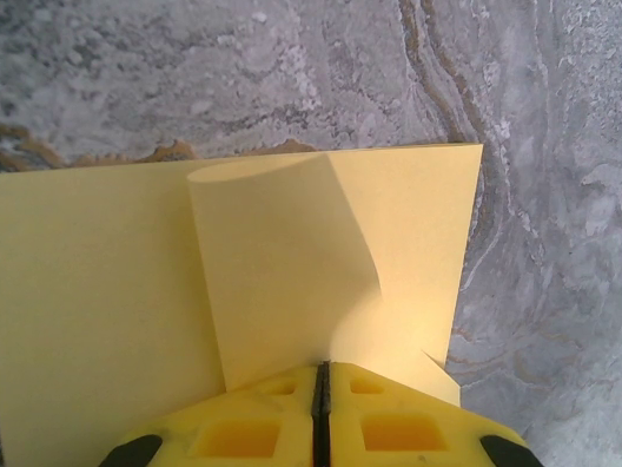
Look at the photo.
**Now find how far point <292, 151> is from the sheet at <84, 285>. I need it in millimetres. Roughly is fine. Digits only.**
36

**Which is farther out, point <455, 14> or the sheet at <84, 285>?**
point <455, 14>

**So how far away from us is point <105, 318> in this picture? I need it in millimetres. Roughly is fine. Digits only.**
64

